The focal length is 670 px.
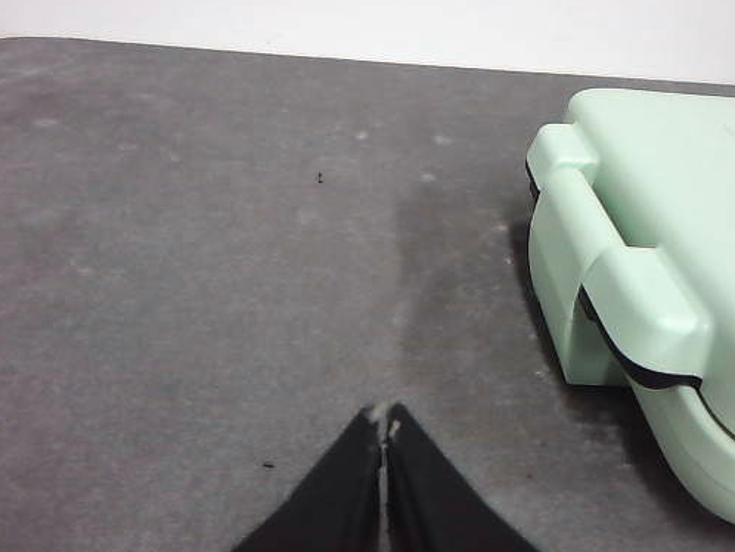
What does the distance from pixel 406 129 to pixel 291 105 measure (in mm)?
102

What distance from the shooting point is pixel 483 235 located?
0.408 m

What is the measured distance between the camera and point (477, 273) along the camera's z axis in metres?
0.372

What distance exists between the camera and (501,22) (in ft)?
2.169

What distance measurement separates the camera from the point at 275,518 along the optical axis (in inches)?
3.30

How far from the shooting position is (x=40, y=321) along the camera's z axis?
317 millimetres

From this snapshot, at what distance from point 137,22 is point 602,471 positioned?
0.601m

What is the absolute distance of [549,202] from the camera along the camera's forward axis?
1.022 ft

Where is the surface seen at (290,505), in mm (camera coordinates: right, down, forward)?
(-10, 29, 87)

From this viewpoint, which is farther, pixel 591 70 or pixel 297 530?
pixel 591 70

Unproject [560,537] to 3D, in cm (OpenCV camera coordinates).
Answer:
(6.8, 9.3, 23.8)

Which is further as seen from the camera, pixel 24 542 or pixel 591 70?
pixel 591 70

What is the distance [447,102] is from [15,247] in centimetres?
37.6

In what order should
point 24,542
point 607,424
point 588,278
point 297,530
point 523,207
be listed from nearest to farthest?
1. point 297,530
2. point 24,542
3. point 588,278
4. point 607,424
5. point 523,207

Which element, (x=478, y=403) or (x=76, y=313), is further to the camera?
(x=76, y=313)

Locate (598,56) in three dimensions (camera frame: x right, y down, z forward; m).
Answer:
(0.237, -0.225, 0.682)

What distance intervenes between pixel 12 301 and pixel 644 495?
0.293m

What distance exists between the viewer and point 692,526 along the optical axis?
0.802ft

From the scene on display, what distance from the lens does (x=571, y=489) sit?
0.837ft

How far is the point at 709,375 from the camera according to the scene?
0.212m

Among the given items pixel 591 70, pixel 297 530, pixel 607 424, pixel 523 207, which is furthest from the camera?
pixel 591 70

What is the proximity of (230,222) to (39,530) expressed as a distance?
210mm

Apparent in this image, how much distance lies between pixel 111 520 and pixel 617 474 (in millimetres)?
188
